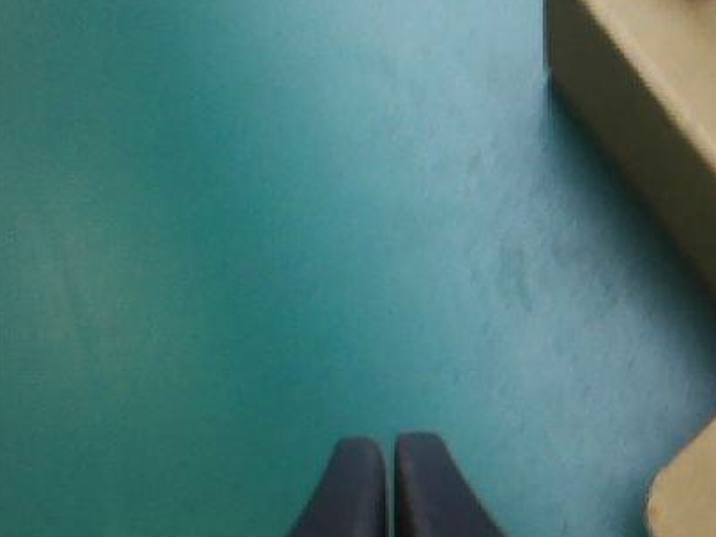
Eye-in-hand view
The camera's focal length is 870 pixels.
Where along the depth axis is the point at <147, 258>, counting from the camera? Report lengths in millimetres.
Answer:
approx. 479 millimetres
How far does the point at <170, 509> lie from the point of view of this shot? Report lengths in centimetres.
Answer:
approx. 42.3 centimetres
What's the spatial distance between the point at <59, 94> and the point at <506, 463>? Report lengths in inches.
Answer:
approx. 13.5 inches
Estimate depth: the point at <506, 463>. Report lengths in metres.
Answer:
approx. 0.397 metres
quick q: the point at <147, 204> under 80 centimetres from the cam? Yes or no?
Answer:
yes
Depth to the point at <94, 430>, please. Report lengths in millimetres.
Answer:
approx. 447 millimetres
